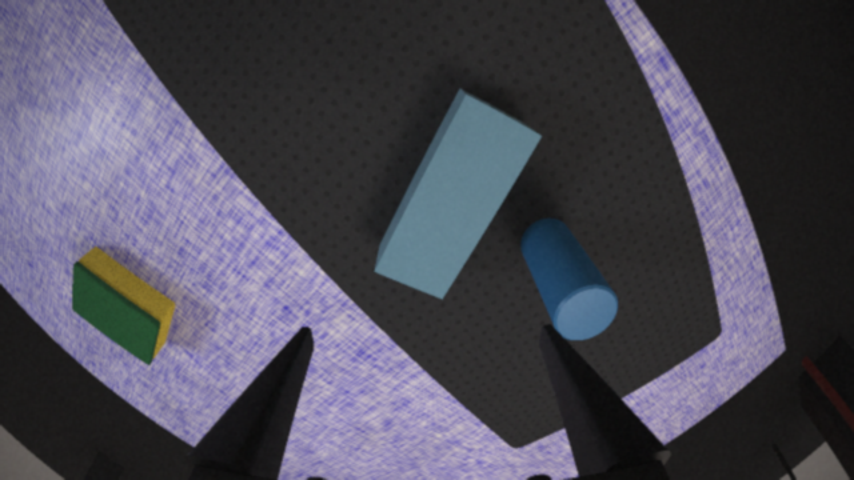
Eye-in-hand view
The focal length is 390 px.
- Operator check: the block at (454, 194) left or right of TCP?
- Right
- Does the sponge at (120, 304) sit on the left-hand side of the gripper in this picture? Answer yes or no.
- Yes
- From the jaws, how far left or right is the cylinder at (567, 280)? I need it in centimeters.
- Right 6.5 cm
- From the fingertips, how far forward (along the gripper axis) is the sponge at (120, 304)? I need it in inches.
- 3.8 in
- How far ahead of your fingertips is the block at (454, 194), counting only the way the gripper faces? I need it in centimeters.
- 9.2 cm
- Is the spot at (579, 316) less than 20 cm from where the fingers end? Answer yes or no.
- Yes
